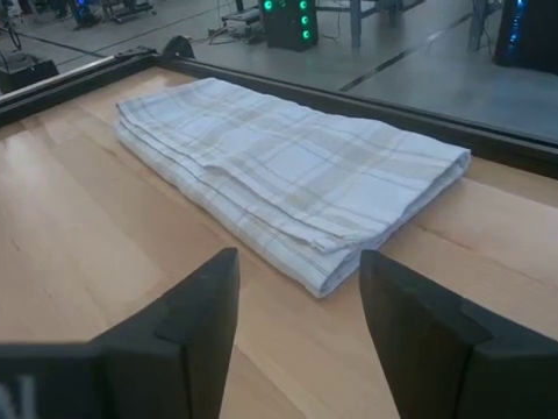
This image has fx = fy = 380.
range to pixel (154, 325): 63 mm.
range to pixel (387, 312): 87 mm.
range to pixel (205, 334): 68 mm.
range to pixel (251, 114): 402 mm.
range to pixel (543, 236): 237 mm.
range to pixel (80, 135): 486 mm.
